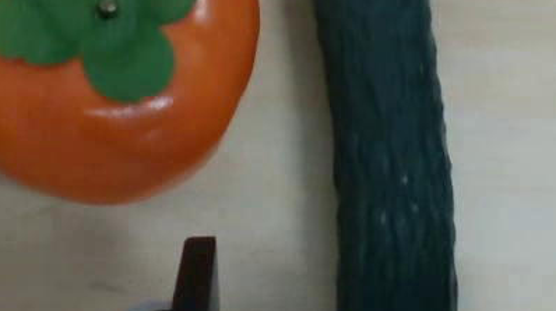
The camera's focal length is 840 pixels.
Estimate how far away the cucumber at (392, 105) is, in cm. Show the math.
Physical size: about 3.1 cm
Edge pixels: (332, 112), (442, 101)
Size in the image = sqrt((442 - 332)^2 + (112 - 101)^2) = 111 px
Distance from the camera = focal length * physical size / size in the image = 840 * 3.1 / 111 = 23.5 cm
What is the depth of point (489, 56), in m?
0.274
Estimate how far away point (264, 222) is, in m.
0.253
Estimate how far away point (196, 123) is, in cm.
21.2
